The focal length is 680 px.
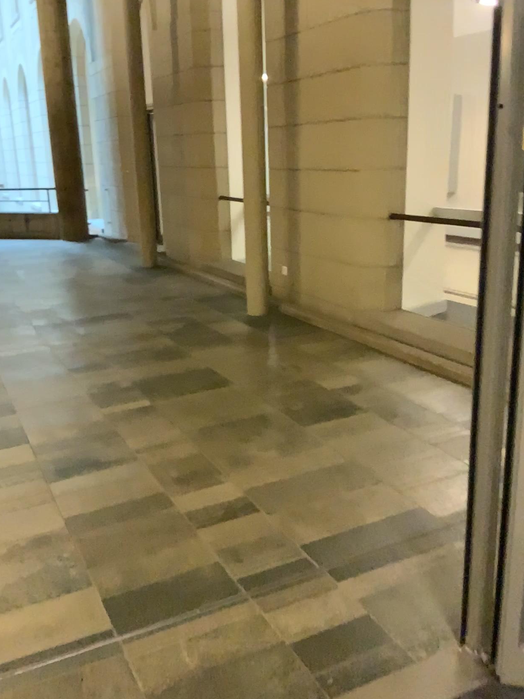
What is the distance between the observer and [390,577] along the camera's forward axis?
7.96ft

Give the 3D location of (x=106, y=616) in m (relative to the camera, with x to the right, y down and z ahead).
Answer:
(-0.52, 0.88, 2.27)

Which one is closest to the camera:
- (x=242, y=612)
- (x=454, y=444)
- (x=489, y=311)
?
(x=489, y=311)

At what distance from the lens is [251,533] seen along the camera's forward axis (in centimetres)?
273

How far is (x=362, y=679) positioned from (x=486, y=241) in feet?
4.15

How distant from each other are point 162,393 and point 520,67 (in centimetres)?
308

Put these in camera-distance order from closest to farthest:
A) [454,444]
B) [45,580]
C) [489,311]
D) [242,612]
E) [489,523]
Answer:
[489,311] < [489,523] < [242,612] < [45,580] < [454,444]

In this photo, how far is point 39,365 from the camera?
4840 mm

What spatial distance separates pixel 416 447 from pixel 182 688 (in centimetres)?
187

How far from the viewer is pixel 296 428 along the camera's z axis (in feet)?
12.1

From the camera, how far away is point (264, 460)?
3.35 m

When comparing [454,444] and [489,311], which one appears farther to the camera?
[454,444]

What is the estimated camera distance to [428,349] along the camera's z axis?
4737mm

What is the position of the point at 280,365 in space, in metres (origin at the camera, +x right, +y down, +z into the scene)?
(0.12, 0.11, 4.67)

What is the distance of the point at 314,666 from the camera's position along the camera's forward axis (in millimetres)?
2016

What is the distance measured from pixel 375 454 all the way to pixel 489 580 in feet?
4.50

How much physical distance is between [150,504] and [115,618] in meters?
0.74

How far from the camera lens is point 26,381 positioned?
4.56 meters

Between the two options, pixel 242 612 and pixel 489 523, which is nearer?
pixel 489 523

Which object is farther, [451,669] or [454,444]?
[454,444]

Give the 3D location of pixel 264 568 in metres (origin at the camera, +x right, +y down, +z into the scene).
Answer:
(0.01, 0.80, 2.50)

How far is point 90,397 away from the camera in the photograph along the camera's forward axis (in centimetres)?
423

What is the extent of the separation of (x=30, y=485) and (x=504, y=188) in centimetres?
248
